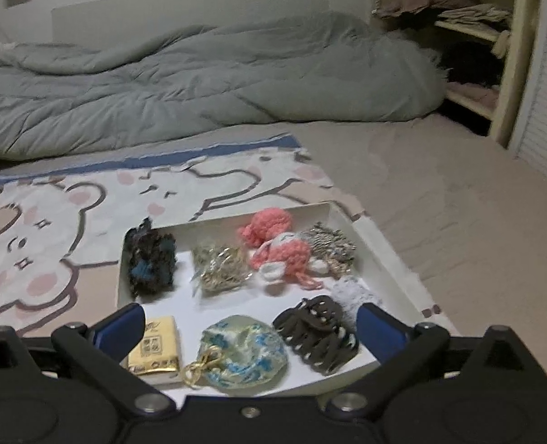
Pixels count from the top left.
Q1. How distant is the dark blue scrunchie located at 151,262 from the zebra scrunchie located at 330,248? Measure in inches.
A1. ~9.4 in

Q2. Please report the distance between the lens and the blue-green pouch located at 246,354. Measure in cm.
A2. The blue-green pouch located at 246,354 sits about 32.6 cm away.

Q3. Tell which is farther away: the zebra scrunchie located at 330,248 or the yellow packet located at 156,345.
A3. The zebra scrunchie, it's more distant.

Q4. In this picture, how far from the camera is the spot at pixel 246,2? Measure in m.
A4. Roughly 1.179 m from the viewpoint.

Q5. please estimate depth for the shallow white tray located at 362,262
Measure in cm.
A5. Around 45.5 cm.

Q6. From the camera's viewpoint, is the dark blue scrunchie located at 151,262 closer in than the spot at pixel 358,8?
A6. yep

